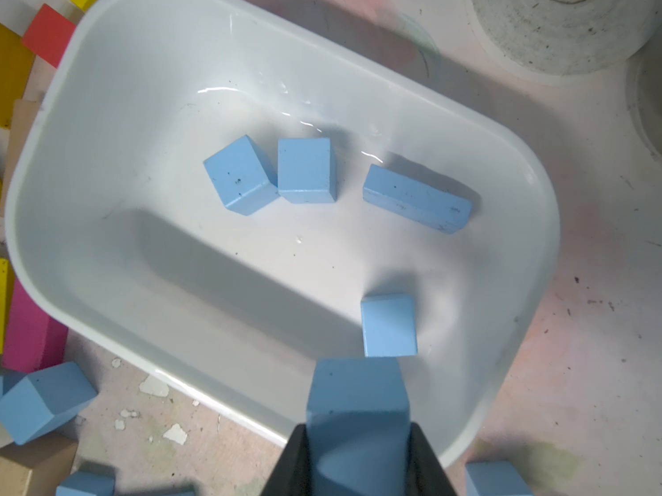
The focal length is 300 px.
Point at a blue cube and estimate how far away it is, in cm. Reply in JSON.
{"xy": [306, 156], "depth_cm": 17.0}
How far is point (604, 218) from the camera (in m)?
0.19
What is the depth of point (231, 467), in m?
0.20
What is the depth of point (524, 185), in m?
0.14
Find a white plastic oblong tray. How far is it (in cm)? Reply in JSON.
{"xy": [217, 296], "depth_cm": 20.3}
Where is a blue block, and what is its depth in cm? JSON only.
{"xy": [397, 193], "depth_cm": 16.7}
